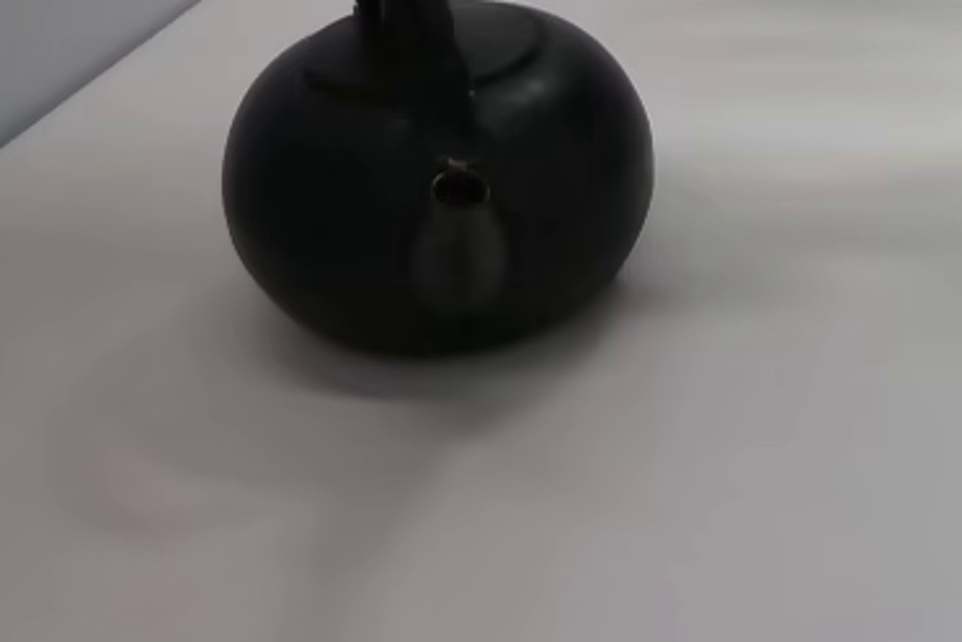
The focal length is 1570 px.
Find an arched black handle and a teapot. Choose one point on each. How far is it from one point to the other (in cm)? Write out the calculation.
Arched black handle: at (403, 6), depth ≈ 44.1 cm
Teapot: at (352, 153), depth ≈ 44.3 cm
Offset in the image plane ≈ 4.4 cm
Depth offset = 44.3 − 44.1 = 0.2 cm
Total distance = √(offset in the image plane² + depth offset²) = √(4.4² + 0.2²) = 4.4 cm
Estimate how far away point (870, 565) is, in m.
0.393
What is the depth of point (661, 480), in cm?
42.7
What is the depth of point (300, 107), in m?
0.457
